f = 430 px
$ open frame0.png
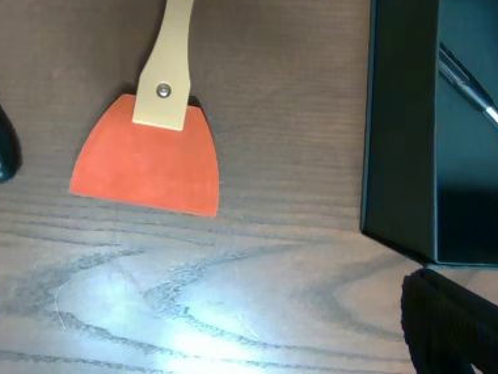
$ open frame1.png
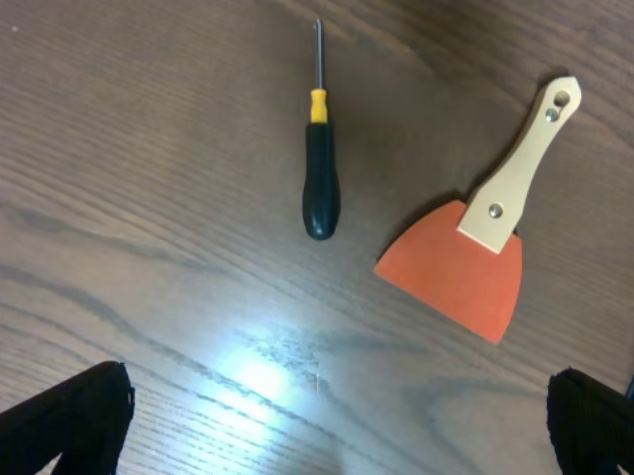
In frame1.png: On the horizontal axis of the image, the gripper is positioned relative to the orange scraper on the left.
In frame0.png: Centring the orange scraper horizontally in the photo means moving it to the right.
